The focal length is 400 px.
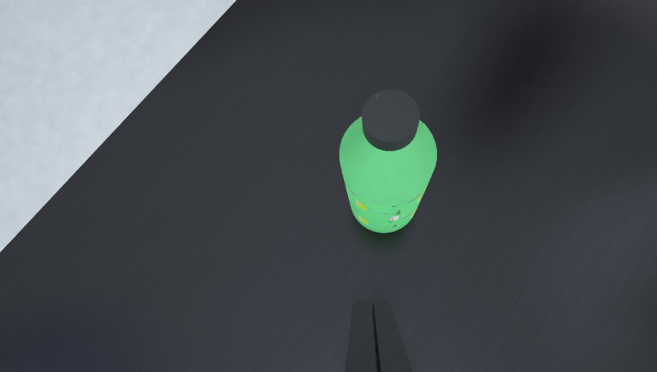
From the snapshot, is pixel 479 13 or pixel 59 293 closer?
pixel 59 293

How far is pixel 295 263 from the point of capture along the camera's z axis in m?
0.37

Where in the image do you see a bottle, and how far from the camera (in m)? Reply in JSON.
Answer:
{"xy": [387, 161], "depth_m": 0.227}

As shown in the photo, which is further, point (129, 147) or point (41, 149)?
point (41, 149)

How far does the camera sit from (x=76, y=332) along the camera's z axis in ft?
1.23

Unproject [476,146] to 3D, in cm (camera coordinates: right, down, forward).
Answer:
(14.3, -3.8, 38.3)

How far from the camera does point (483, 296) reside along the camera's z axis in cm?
34.5

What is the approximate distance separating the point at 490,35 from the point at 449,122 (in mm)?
109

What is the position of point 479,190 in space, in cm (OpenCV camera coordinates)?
(14.1, 0.4, 37.1)

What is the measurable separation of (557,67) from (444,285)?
0.24m

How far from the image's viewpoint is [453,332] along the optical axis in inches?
13.36

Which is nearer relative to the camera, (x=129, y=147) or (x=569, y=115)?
(x=569, y=115)

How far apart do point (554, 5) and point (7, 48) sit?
6.811 feet

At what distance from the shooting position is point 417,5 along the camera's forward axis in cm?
43.5

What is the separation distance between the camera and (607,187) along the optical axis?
359 millimetres

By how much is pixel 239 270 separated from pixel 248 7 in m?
0.30

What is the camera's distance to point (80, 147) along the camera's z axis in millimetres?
1508

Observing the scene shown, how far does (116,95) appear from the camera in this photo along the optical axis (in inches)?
61.25
